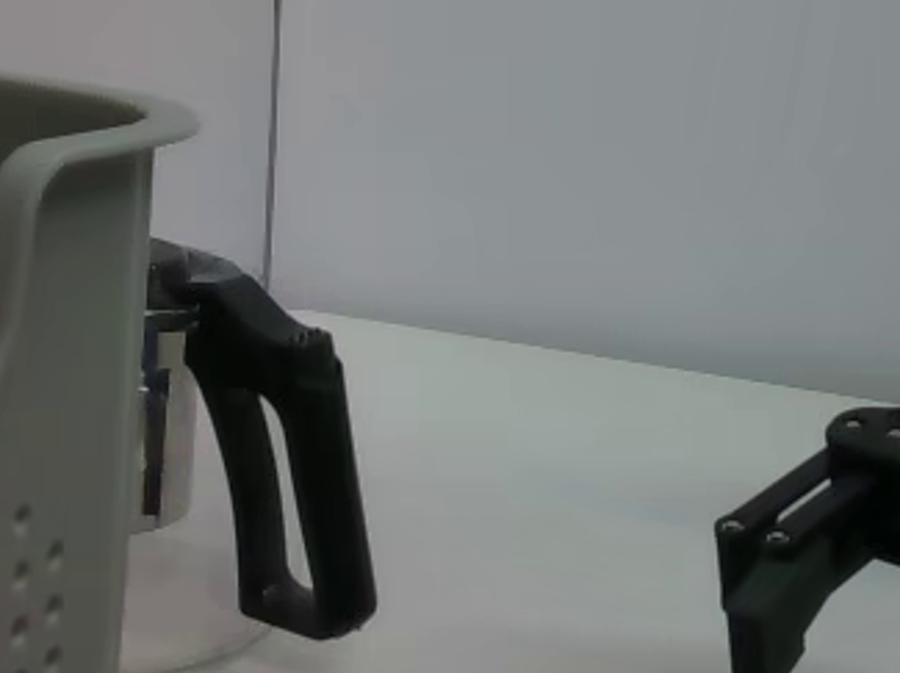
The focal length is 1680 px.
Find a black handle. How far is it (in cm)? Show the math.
Position in the image: (250, 353)
Endpoints: (236, 268), (329, 636)
Size in pixels = √((329 - 236)² + (636 - 268)²) = 380 px
Actual size ≈ 11.0 cm
Distance from the camera = focal length × actual size / size in pixels = 1680 × 11.0 / 380 = 48.6 cm
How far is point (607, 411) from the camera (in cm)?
78.7
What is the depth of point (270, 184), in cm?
90.0
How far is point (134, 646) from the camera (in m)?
0.51
